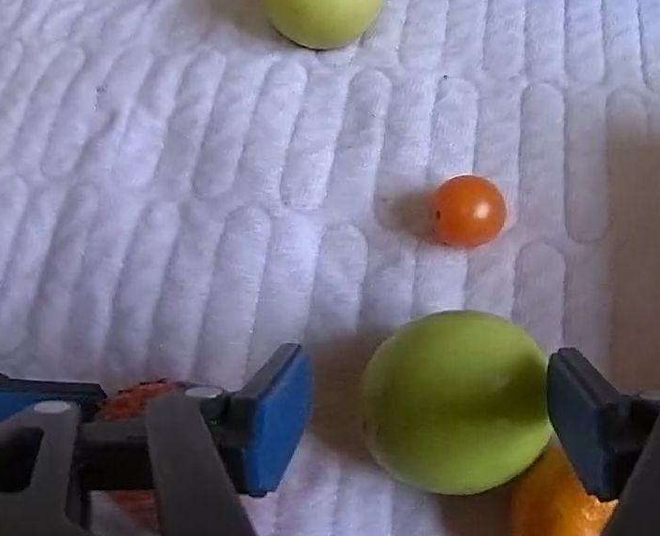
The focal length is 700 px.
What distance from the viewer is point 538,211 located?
218 mm

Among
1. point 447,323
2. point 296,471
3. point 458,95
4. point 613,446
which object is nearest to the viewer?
point 613,446

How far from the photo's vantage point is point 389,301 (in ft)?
0.692

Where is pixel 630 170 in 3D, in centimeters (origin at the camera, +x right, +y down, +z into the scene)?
(10.1, -3.2, 22.0)

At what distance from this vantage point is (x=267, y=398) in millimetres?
112

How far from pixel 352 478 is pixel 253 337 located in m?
0.051

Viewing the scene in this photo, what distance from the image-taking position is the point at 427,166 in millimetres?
228

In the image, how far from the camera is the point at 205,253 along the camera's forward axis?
0.220 metres

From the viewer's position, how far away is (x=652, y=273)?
206mm

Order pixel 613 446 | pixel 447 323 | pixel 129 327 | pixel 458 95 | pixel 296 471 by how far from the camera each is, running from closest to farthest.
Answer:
pixel 613 446, pixel 447 323, pixel 296 471, pixel 129 327, pixel 458 95

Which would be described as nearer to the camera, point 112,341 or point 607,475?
point 607,475

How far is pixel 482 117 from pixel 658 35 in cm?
8.4

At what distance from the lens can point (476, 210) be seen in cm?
20.4

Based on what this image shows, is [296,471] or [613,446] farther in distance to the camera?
[296,471]

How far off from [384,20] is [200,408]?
0.199m

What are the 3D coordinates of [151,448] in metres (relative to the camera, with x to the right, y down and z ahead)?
(-0.023, 0.023, 0.085)

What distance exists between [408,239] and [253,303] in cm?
5.2

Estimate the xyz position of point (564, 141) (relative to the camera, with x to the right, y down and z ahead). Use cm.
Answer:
(8.0, -4.3, 22.7)

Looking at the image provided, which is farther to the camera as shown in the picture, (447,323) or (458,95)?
(458,95)

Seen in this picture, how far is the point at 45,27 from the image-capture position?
268 mm

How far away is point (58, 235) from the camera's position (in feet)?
0.747

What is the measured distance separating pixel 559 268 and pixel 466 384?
8.7 centimetres

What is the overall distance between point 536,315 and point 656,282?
42 millimetres
